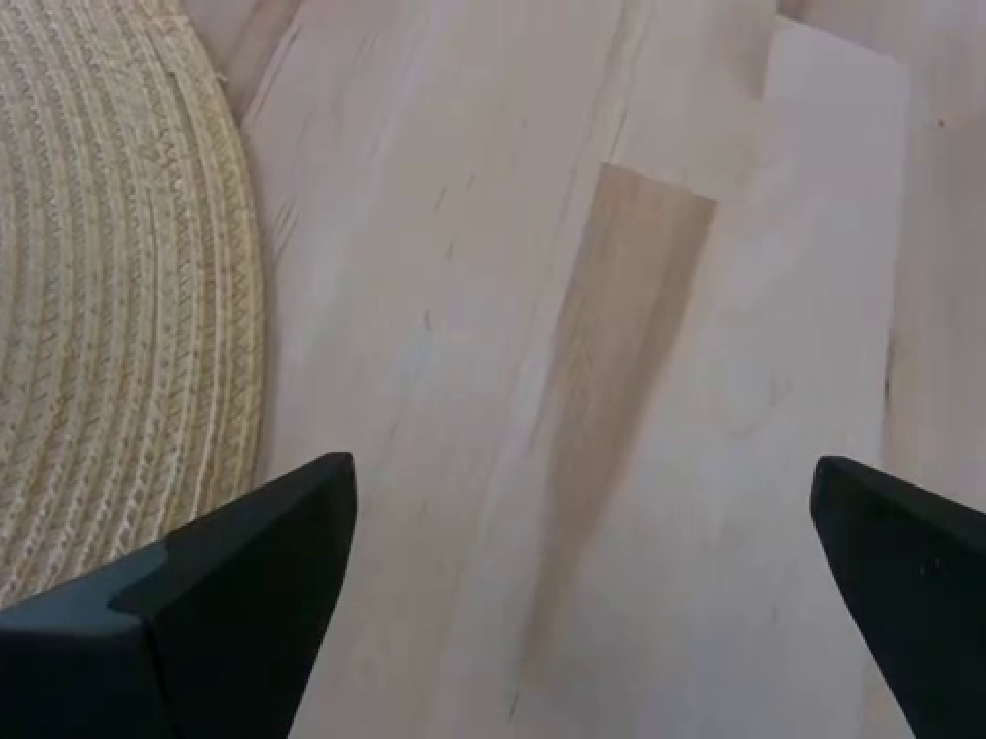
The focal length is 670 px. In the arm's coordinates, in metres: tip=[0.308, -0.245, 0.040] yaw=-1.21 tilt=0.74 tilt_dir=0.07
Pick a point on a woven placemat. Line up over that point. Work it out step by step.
Woven placemat: pixel (68, 288)
Where the gripper would land: (541, 522)
Gap right in the picture ≈ -0.101 m
Gap up in the picture ≈ 0.044 m
Picture right, in the arm's axes = (cos(yaw), sin(yaw)) = (cos(-1.21), sin(-1.21)) = (0.353, -0.936)
Picture up, in the arm's axes = (-sin(yaw), cos(yaw)) = (0.936, 0.353)
Move = gap right · picture right + gap up · picture up = -0.101 · (0.353, -0.936) + 0.044 · (0.936, 0.353) = (0.006, 0.110) m
Goal = tip + move = (0.308, -0.245) + (0.006, 0.110) = (0.314, -0.135) m
Distance to move = √(0.006² + 0.110²) = 0.110 m
Lined up before the move (within 0.02 m)? 0.110 ≥ 0.02, so no
